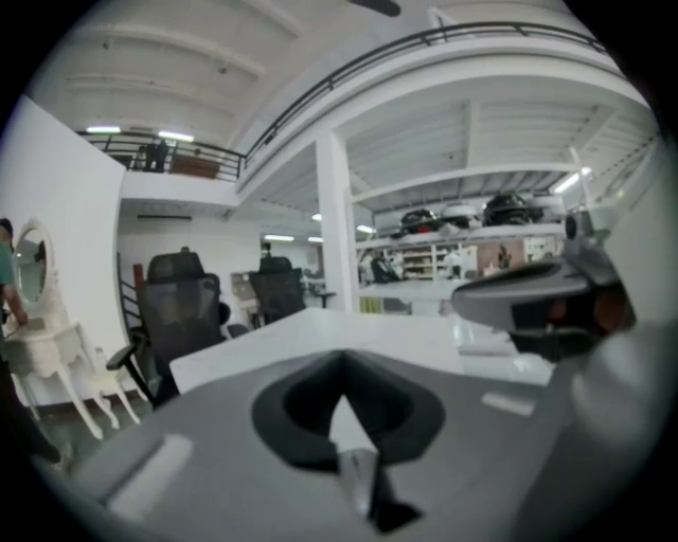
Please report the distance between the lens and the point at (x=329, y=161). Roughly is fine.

approximately 1.3 m

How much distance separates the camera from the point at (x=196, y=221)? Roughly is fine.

approximately 2.9 m

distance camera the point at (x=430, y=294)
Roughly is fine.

approximately 1.1 m

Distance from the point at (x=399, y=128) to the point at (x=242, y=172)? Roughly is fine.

approximately 3.2 m

